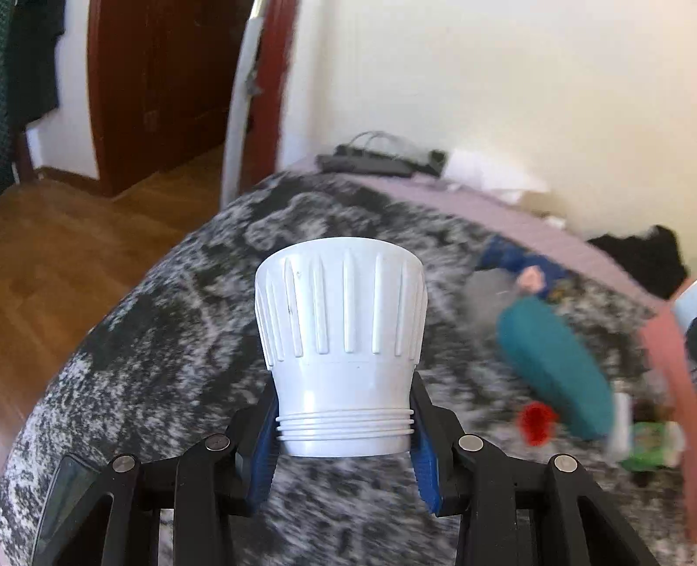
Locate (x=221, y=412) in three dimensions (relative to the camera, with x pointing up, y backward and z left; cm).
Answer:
(-8.5, -17.4, 8.3)

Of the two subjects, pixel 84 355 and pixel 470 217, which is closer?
pixel 84 355

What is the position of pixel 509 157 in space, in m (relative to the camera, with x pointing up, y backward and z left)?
(0.257, -0.519, -0.328)

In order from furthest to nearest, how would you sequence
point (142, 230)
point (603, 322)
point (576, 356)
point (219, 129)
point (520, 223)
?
point (219, 129)
point (142, 230)
point (520, 223)
point (603, 322)
point (576, 356)

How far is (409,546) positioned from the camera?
0.422 ft

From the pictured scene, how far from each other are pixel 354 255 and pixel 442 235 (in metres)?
0.308

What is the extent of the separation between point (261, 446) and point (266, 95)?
2.435 ft

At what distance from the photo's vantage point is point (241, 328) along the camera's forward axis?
225mm

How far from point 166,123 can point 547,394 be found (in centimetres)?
154.9

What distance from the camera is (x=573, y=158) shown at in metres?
0.459

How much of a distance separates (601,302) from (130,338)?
58.8 cm

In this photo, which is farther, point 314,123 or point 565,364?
point 314,123

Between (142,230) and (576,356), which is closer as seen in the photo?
(576,356)

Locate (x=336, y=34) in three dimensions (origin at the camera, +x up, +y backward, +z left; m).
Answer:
(0.518, -0.476, 0.022)

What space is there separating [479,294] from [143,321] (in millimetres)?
315

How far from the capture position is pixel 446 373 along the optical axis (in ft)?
0.748

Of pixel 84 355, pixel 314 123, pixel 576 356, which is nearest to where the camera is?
pixel 84 355

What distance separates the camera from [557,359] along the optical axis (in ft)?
0.655

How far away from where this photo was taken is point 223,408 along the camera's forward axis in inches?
6.93

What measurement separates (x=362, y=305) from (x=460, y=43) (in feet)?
1.987

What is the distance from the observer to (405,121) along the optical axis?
21.86 inches

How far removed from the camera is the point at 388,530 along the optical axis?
13.6cm

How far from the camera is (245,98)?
51.2 cm
